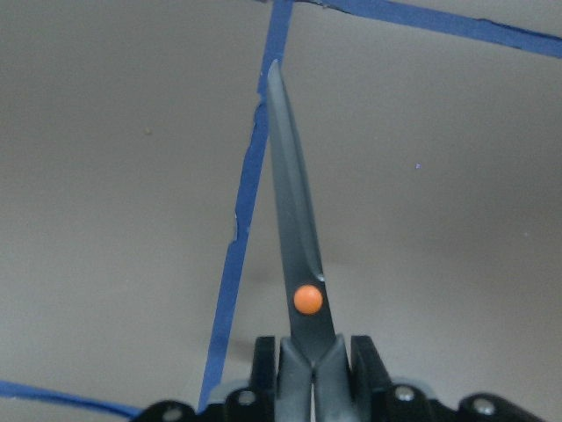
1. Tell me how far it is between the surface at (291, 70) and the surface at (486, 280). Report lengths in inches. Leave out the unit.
6.0
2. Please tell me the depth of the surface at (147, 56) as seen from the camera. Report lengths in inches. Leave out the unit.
8.3
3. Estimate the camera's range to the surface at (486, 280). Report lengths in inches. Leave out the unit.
8.6
